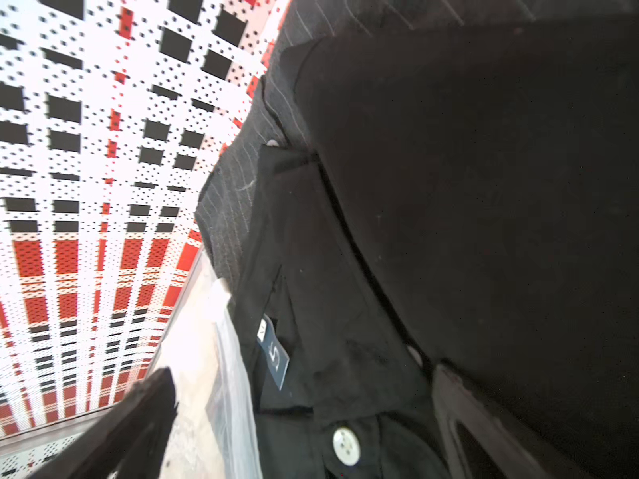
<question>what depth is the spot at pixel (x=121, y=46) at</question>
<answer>189 millimetres</answer>
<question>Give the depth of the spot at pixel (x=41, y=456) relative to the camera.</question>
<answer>606 millimetres</answer>
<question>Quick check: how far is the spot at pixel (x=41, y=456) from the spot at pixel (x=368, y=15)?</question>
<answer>1032 millimetres</answer>
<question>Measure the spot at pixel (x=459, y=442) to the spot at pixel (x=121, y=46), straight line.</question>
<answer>288 millimetres</answer>
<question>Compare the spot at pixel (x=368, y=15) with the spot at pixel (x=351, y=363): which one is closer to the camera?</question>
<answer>The spot at pixel (x=351, y=363)</answer>
